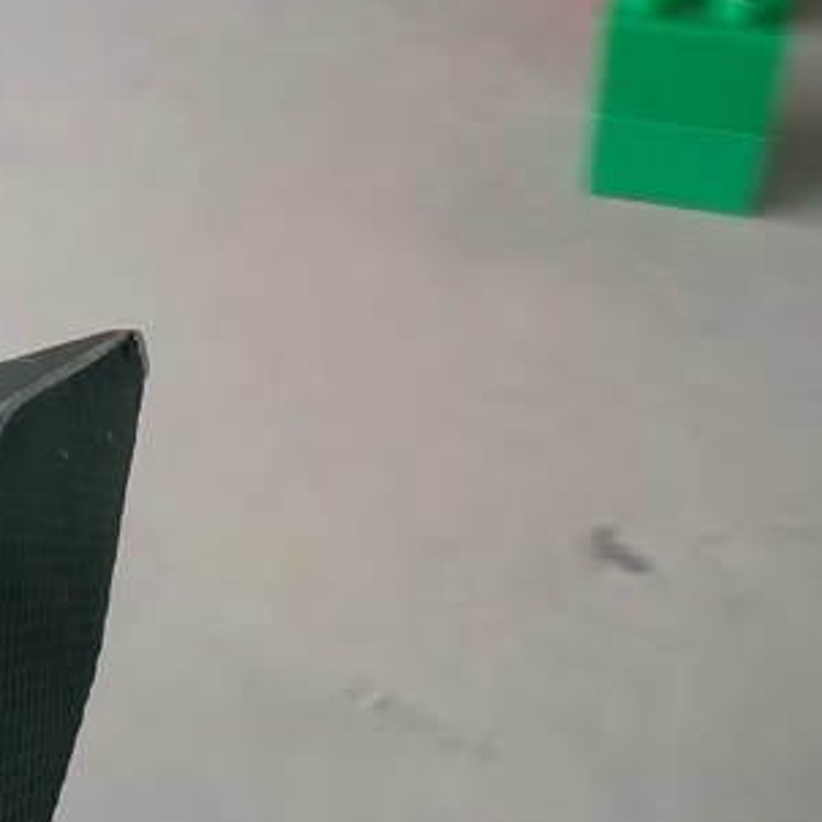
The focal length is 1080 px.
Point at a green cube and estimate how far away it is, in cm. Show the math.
Location: (692, 50)
Opposite edges: (606, 18), (782, 40)
Size in pixels = √((782 - 606)² + (40 - 18)²) = 177 px
True size ≈ 2.9 cm
Distance from the camera = focal length · true size / size in pixels = 1080 · 2.9 / 177 = 17.7 cm
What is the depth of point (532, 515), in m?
0.149
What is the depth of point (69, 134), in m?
0.221
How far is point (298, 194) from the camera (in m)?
0.203
